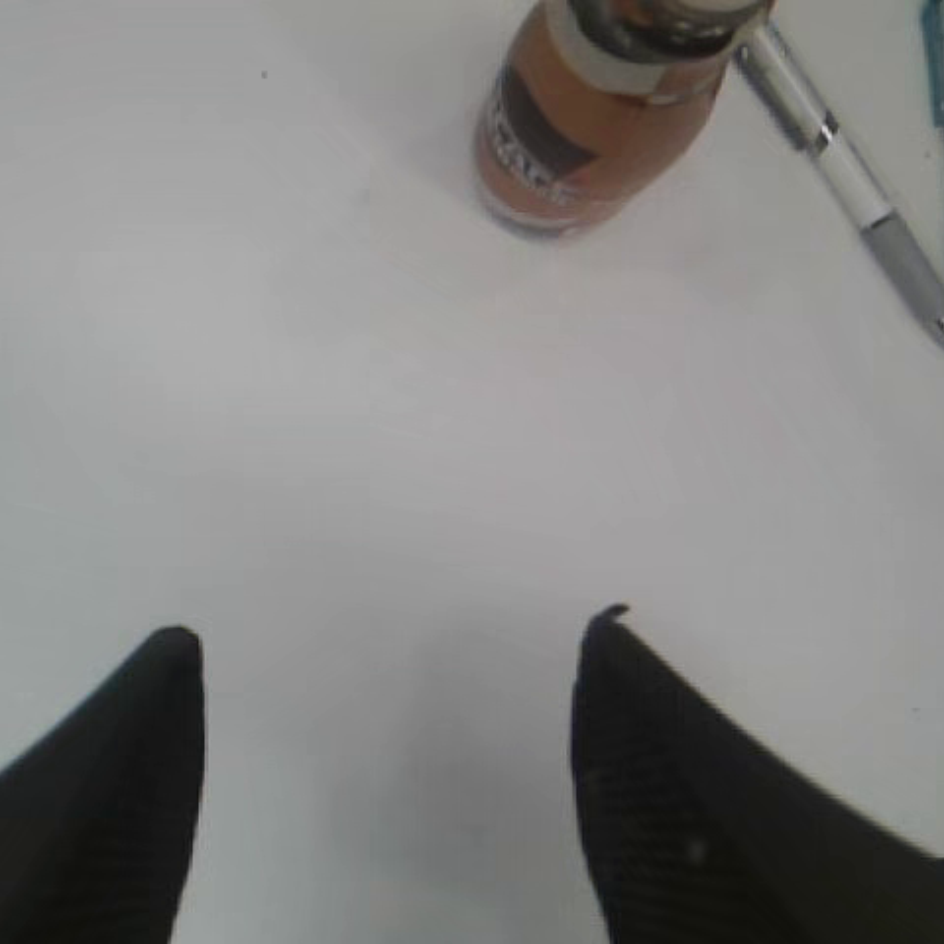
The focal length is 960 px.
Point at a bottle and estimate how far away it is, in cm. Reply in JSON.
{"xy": [608, 83], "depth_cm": 23.0}
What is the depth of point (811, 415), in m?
0.346
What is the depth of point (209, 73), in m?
0.338
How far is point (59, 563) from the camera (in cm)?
33.8
